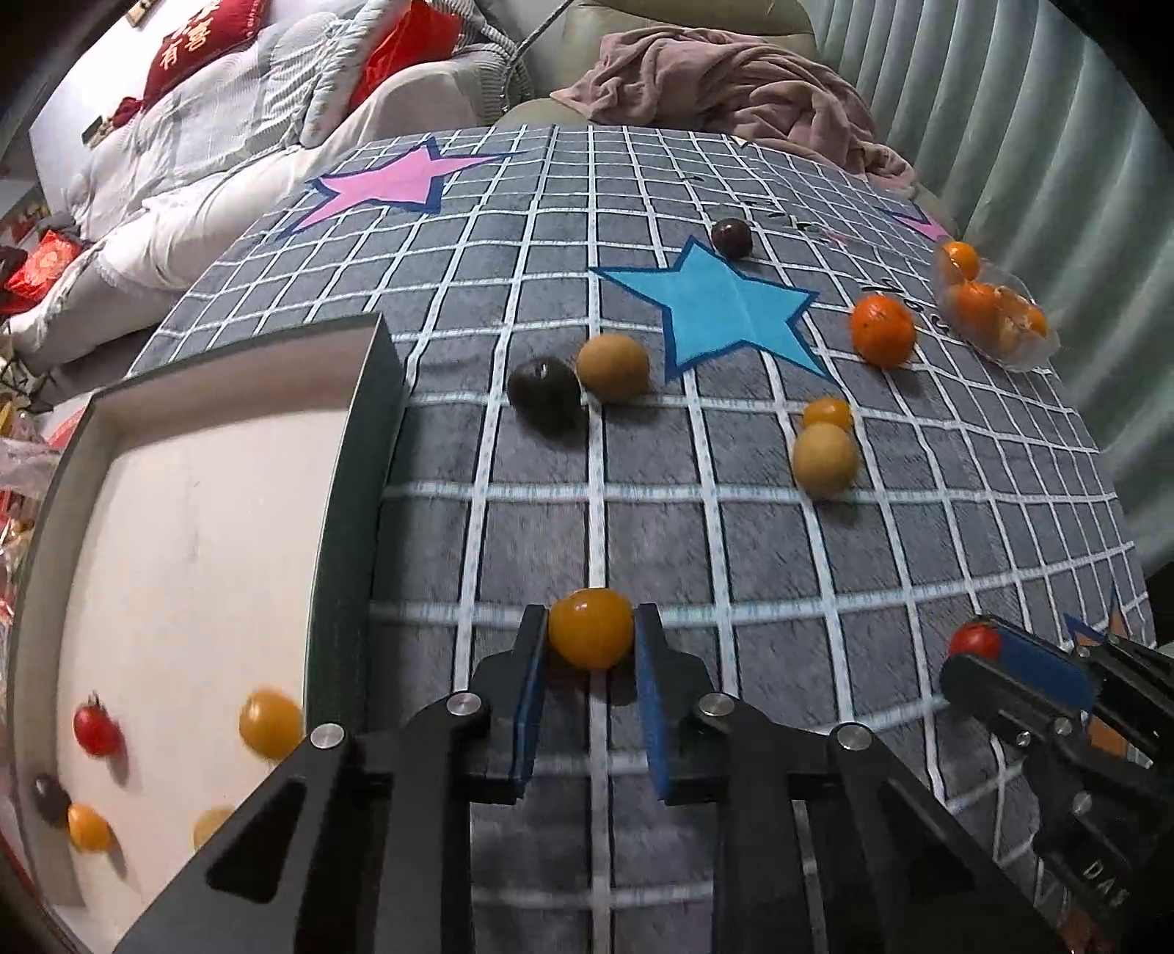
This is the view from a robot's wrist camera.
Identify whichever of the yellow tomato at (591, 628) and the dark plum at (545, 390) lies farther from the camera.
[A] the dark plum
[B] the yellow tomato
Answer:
[A] the dark plum
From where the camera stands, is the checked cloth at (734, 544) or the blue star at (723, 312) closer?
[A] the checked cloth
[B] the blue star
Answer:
[A] the checked cloth
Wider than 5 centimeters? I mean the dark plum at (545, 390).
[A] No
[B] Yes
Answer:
[A] No
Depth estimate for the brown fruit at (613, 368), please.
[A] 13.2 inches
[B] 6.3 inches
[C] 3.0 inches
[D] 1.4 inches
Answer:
[B] 6.3 inches
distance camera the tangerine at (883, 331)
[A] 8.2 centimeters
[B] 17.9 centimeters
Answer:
[B] 17.9 centimeters
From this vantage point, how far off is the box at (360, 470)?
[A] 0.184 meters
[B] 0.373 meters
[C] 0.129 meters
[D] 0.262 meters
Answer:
[C] 0.129 meters
